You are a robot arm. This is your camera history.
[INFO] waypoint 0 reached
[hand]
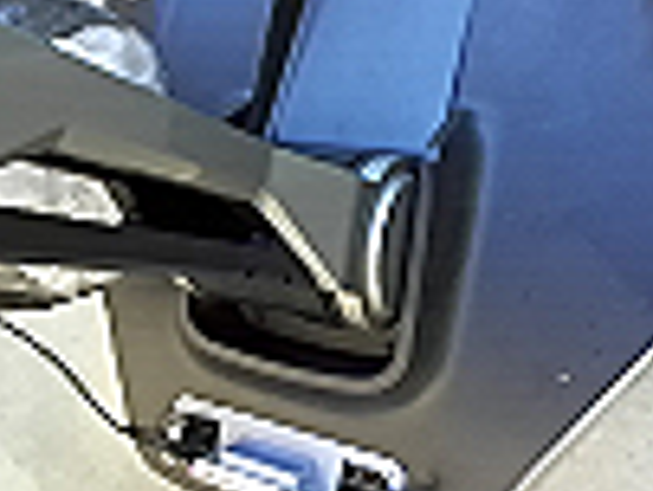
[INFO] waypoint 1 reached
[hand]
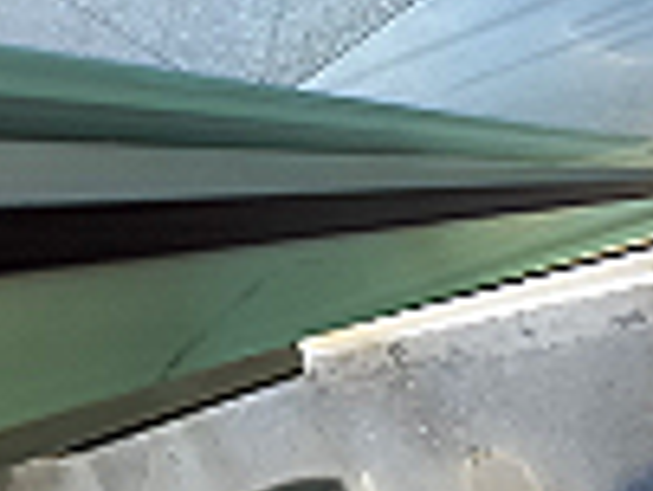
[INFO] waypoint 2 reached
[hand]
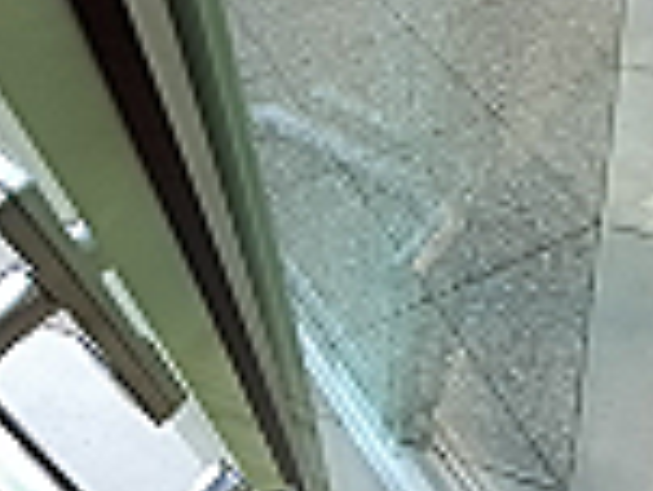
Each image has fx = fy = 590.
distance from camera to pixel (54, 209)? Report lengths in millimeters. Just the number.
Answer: 229
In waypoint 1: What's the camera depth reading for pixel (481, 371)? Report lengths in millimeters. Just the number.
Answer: 1171
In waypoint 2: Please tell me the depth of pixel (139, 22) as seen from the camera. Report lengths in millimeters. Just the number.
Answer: 171
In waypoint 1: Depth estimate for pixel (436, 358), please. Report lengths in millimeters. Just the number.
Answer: 1249
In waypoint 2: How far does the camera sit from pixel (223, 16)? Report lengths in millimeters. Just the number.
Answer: 232
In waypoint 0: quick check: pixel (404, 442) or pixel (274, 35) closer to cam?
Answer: pixel (404, 442)
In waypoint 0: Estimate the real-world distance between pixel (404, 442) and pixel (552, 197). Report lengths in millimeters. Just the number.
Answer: 207
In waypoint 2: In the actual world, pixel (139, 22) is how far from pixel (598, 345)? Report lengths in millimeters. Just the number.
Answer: 1187
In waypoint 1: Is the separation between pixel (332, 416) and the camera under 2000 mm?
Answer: yep
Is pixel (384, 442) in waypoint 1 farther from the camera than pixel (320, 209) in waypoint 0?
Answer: yep
